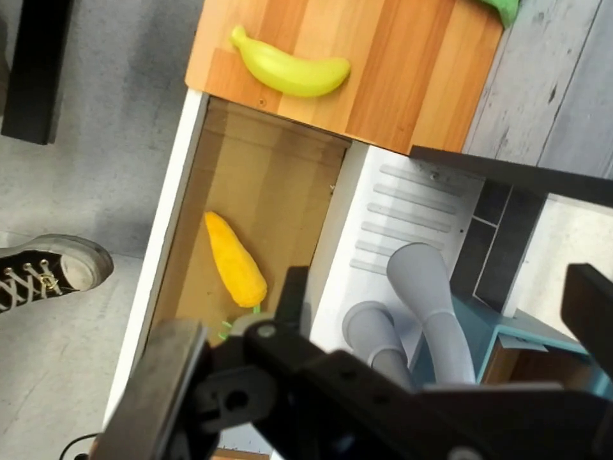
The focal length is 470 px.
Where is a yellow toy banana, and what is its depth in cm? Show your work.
Location: (304, 78)
Opposite edges: (240, 52), (339, 84)
Apparent span = √((339 − 240)² + (84 − 52)²) = 104 px
Actual span ≈ 8.0 cm
Distance from the camera = focal length × actual span / apparent span = 470 × 8.0 / 104 = 36.2 cm
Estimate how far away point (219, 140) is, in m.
0.469
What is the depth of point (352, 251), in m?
0.431
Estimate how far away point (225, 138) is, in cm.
47.0
